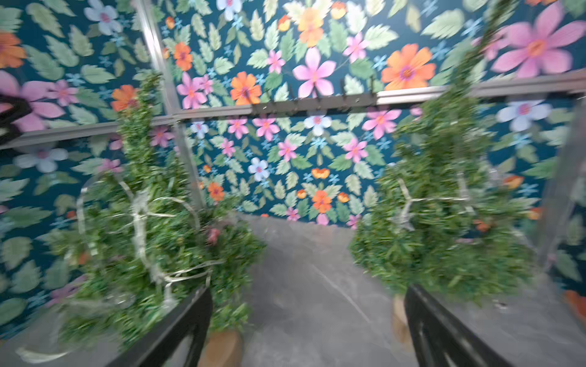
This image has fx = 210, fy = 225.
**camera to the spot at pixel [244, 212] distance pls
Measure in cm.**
Approximately 89.3 cm.

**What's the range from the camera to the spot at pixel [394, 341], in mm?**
The camera is 379 mm from the spot at pixel [394, 341].

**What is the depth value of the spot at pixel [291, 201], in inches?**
Approximately 30.7 in.

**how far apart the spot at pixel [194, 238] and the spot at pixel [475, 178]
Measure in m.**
That's roughly 0.316 m.

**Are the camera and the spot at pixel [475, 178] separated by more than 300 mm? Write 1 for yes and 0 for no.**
0

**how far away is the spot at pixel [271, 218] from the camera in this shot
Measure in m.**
Around 0.815 m.

